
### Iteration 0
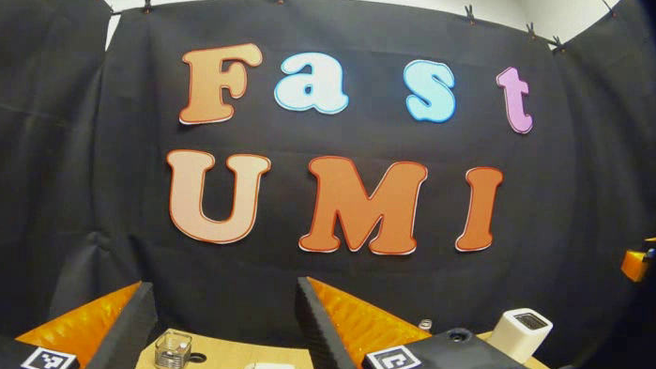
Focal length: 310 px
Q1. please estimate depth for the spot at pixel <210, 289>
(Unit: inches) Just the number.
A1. 31.6

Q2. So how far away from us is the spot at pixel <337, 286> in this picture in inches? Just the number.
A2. 32.2

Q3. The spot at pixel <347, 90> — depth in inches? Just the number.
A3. 33.1


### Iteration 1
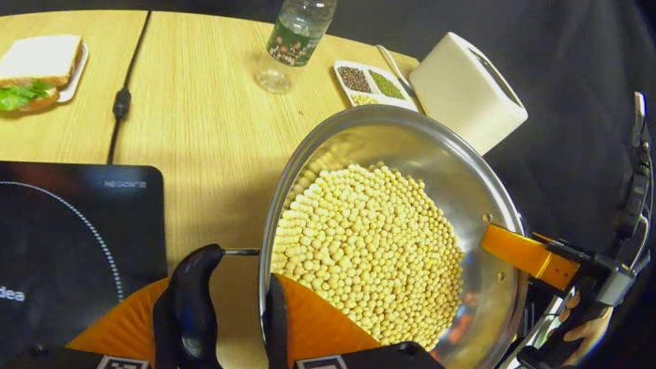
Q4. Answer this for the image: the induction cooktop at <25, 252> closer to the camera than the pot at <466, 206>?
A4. Yes

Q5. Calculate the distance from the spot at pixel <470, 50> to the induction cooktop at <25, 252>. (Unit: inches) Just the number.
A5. 29.7

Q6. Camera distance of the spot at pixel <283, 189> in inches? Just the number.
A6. 5.9

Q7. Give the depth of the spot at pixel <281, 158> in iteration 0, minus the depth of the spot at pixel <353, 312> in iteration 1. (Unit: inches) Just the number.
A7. 24.5

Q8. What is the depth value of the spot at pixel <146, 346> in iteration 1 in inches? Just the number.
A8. 2.8

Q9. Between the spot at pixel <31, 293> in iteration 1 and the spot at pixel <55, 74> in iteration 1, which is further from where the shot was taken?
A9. spot at pixel <55, 74> in iteration 1

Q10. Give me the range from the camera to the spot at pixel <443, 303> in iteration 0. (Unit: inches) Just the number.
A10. 33.1

